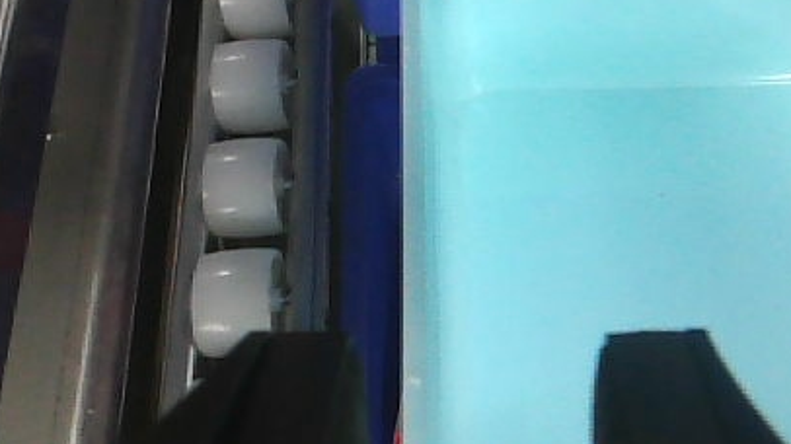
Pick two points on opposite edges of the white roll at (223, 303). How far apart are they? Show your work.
Real size: about 2.9 cm
Edge pixels: (191, 303), (283, 303)
Apparent size = 283 - 191 = 92 px
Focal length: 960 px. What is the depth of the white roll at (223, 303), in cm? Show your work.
Depth = focal length * real size / apparent size = 960 * 2.9 / 92 = 30.3 cm
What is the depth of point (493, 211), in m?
0.298
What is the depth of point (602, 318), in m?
0.282
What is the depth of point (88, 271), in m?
0.296
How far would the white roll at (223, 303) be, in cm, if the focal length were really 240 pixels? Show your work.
Depth = focal length * real size / apparent size = 240 * 2.9 / 92 = 7.6 cm
